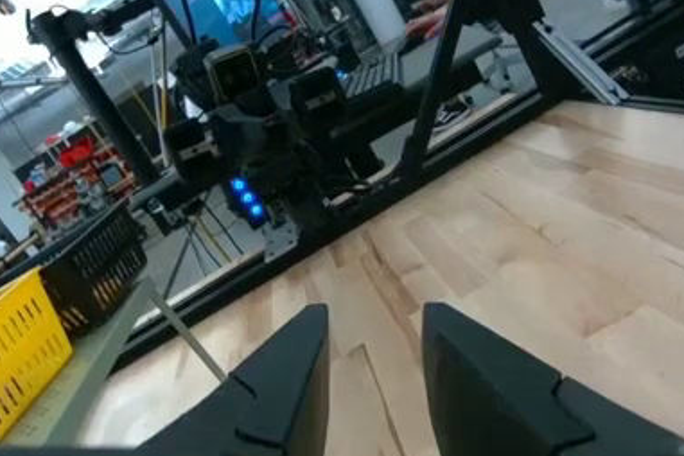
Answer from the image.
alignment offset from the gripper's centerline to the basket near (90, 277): Left 17.1 cm and down 11.5 cm.
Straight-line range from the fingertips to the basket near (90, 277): 33.4 cm.
